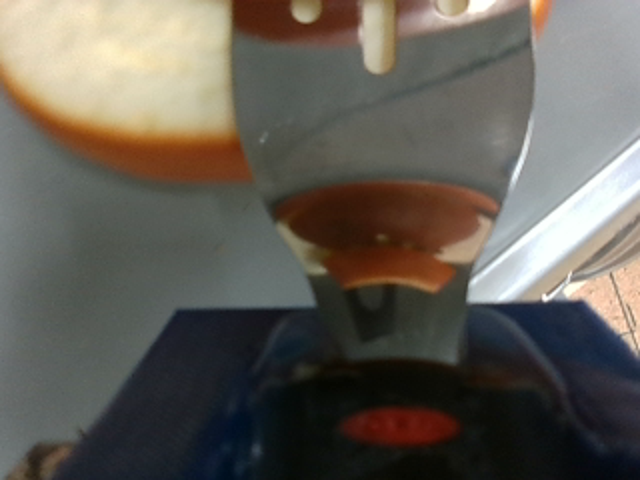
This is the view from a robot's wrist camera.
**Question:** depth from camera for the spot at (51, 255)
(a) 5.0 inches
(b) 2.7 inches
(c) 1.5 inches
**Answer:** a

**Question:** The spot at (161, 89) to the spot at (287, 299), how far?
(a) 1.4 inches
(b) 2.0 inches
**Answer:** b

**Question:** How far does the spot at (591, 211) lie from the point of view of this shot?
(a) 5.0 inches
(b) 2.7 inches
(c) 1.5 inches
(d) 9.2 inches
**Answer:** a

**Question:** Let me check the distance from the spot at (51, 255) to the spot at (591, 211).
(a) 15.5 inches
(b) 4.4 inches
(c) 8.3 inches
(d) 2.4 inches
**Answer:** b

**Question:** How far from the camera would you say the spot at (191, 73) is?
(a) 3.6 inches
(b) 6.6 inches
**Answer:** a

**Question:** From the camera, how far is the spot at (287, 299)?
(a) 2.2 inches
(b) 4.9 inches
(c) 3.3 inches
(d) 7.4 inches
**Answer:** b

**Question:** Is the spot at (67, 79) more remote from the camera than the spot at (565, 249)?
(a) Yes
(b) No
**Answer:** b

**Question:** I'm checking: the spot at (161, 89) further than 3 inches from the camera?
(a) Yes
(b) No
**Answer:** a

